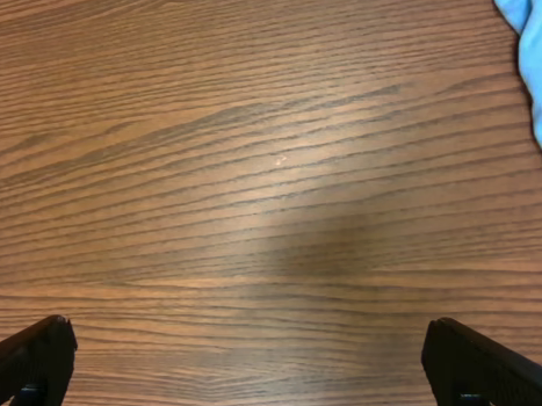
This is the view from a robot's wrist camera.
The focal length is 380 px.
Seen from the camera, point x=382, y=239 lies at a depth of 0.254 metres.
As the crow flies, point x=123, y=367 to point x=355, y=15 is 0.303 metres.
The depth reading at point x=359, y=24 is 0.249 metres.
